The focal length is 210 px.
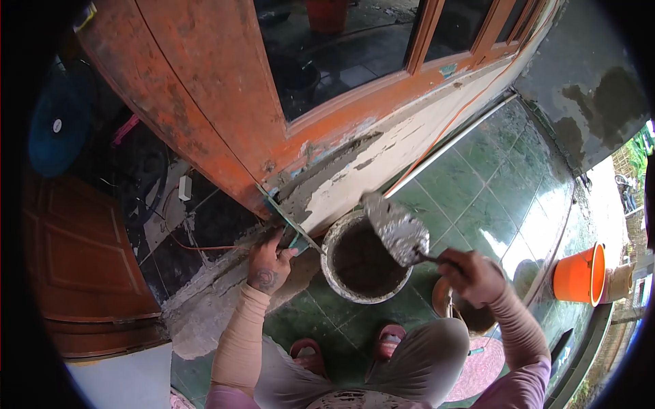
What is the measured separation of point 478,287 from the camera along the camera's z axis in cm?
25.5

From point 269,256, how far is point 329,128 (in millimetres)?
226

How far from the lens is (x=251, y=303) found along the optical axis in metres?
0.298

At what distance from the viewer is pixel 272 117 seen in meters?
0.190

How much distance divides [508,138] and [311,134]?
4.308 ft

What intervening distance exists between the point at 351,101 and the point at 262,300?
34.1cm

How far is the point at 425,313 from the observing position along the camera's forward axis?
0.662m

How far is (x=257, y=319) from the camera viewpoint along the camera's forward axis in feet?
0.976

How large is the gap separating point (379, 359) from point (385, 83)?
784 millimetres

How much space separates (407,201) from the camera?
80.9 centimetres

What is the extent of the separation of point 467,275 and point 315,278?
1.807 feet

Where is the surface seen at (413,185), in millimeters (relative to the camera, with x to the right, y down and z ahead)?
(287, -64, 821)

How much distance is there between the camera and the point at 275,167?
26.9 centimetres

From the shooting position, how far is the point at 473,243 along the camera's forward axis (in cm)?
76.5

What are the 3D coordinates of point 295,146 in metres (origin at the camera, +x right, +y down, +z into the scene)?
(-0.061, -0.072, 0.261)

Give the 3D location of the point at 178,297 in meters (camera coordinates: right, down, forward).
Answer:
(-0.719, 0.418, 0.633)

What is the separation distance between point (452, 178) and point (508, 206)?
36.2 centimetres

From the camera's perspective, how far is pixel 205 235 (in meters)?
0.732
